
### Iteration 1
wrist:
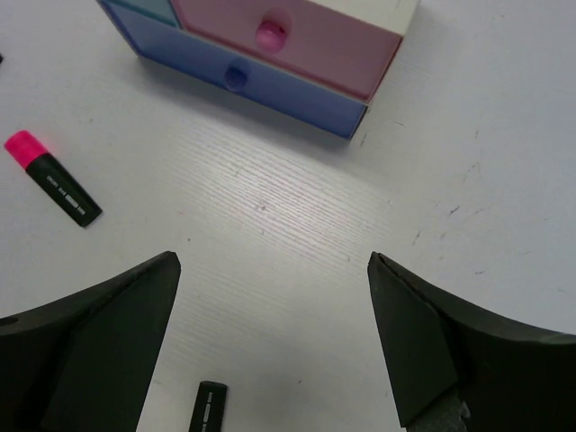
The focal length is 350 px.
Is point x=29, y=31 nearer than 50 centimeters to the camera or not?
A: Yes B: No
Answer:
A
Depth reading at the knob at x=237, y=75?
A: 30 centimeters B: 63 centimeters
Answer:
A
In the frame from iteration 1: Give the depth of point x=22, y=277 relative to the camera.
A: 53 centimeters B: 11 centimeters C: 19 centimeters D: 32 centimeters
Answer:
D

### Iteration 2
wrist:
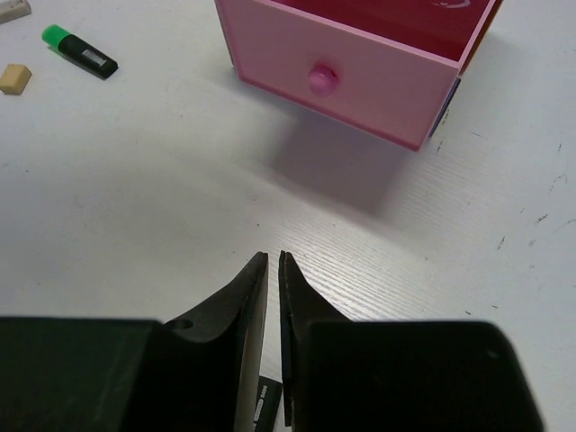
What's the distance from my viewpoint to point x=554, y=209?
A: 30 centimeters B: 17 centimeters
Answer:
A
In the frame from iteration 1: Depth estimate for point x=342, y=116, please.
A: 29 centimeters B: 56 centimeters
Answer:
A
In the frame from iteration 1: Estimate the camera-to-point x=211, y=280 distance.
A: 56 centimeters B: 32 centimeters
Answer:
B

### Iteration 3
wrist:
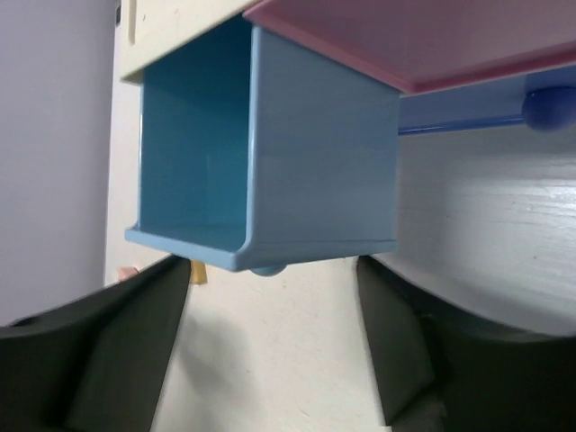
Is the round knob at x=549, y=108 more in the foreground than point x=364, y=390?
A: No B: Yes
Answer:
B
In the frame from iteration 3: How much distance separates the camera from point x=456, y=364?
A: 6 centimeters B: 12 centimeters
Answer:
A
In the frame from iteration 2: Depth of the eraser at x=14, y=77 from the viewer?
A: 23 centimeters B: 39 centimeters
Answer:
B
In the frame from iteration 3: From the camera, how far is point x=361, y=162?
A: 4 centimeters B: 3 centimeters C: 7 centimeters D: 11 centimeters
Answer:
D
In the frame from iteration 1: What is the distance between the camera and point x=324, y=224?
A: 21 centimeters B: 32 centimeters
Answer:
B
